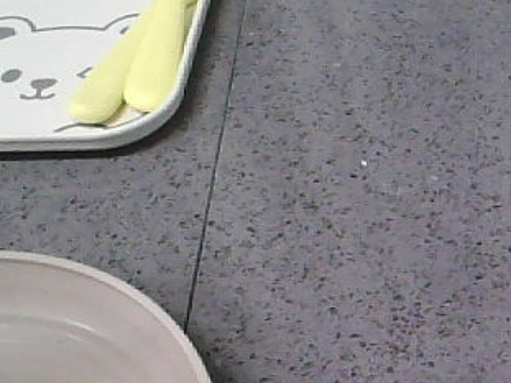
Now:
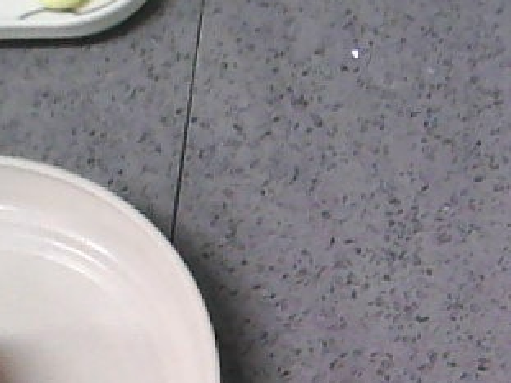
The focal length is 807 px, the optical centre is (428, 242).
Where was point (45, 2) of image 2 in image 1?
[78, 118]
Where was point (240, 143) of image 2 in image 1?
[254, 245]
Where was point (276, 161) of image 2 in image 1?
[287, 261]
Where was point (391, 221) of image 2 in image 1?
[395, 316]
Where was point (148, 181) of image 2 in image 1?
[165, 280]
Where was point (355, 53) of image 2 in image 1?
[364, 162]
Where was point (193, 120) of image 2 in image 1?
[210, 224]
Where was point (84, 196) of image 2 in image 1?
[104, 290]
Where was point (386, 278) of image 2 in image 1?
[390, 370]
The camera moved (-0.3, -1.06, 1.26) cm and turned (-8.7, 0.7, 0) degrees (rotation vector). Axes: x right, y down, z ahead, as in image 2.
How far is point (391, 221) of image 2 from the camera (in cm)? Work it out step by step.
Same point in image 1: (395, 316)
Lens distortion: small
Without the rotation = (395, 316) rotated by (8.7, -0.7, 0) degrees = (385, 193)
Shift in y = 193 − 221 = -28 px
Pixels from centre = 193 − 242 = -49 px
Depth = (focal length × move down − pixels from centre × move ahead) ÷ shift = (807 × (-1.06) − (-49) × 1.26) ÷ (-28) = (-855.42 − (-61.74)) ÷ (-28) = -793.68 ÷ (-28) = 28.3 cm
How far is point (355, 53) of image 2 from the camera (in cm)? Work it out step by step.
Same point in image 1: (364, 162)
Lens distortion: small
Without the rotation = (364, 162) rotated by (8.7, -0.7, 0) degrees = (352, 35)
Shift in y = 35 − 53 = -18 px
Pixels from centre = 35 − 242 = -207 px
Depth = (focal length × move down − pixels from centre × move ahead) ÷ shift = (807 × (-1.06) − (-207) × 1.26) ÷ (-18) = (-855.42 − (-260.82)) ÷ (-18) = -594.6 ÷ (-18) = 33.0 cm
